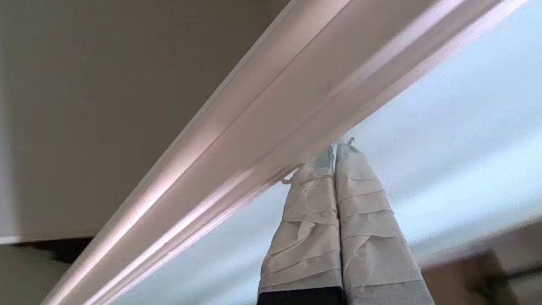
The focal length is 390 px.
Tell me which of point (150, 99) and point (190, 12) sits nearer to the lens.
point (150, 99)

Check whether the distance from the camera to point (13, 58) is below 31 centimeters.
No.

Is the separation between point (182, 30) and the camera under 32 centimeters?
No.

